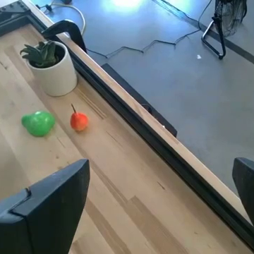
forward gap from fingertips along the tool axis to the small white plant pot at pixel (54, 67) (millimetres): 312
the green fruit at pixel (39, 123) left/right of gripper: left
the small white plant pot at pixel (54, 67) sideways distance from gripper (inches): 6.6 to the left
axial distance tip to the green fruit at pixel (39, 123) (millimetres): 279
